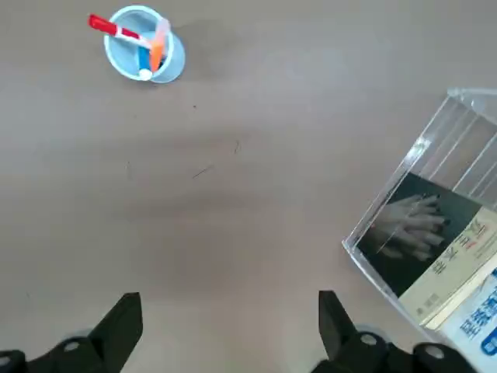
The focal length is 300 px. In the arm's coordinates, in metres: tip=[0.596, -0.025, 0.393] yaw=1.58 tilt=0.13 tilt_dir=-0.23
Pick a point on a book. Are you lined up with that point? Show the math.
Book: pixel (429, 242)
Where the gripper would land: (252, 165)
Error right in the image ≈ 0.251 m
Error up in the image ≈ -0.086 m
Image right, in the arm's axes = (cos(yaw), sin(yaw)) = (cos(1.58), sin(1.58)) = (-0.009, 1.000)
Image up, in the arm's axes = (-sin(yaw), cos(yaw)) = (-1.000, -0.009)
Move = error right * image right + error up * image up = 0.251 * (-0.009, 1.000) + (-0.086) * (-1.000, -0.009) = (0.084, 0.252) m
New position = tip + move = (0.596, -0.025) + (0.084, 0.252) = (0.680, 0.227) m
Length of the move = sqrt(0.084^2 + 0.252^2) = 0.266 m
Lined up (within 0.02 m)? 0.266 >= 0.02, so no
